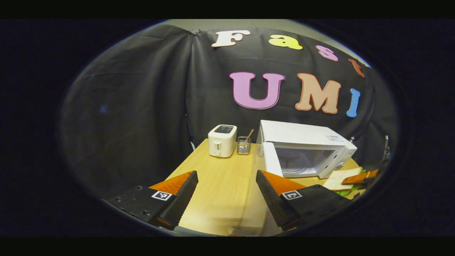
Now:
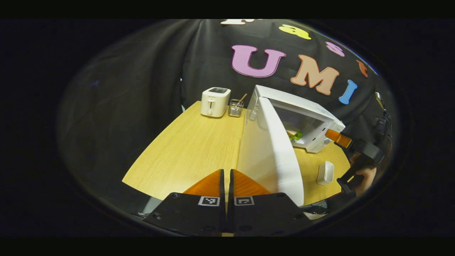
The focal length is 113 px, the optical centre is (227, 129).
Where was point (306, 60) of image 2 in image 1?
[306, 79]
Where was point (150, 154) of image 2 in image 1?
hidden
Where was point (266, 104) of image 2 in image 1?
[269, 149]
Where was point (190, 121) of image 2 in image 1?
[199, 162]
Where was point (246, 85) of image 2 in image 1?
[251, 120]
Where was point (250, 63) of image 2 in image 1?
[251, 94]
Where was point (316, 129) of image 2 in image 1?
[328, 157]
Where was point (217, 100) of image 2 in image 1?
[223, 141]
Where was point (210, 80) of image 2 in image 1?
[215, 116]
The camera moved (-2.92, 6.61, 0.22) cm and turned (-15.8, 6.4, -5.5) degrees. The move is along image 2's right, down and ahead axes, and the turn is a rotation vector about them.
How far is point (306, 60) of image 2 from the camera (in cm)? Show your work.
Match in image 1: (306, 79)
Lens distortion: too large to triangulate
Estimated depth ≈ 43.9 cm
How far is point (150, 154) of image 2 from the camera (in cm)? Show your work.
Match in image 1: hidden, so can't triangulate
Estimated depth ≈ 33.4 cm
